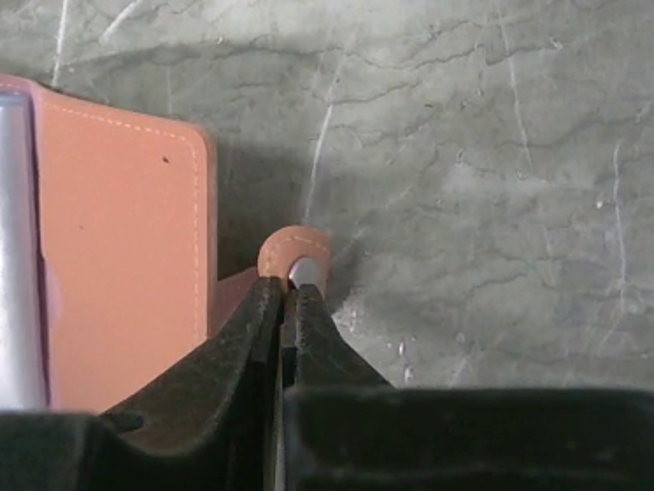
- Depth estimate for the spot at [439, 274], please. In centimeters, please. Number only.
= 16.7
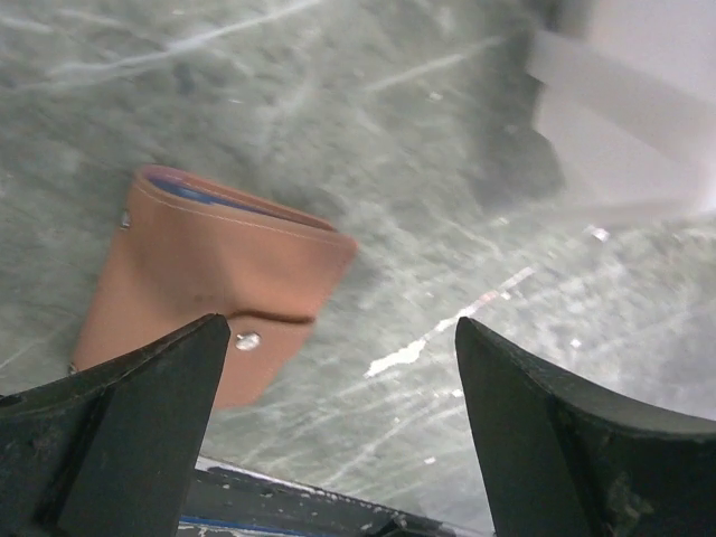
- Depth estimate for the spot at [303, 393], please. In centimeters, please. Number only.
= 24.4
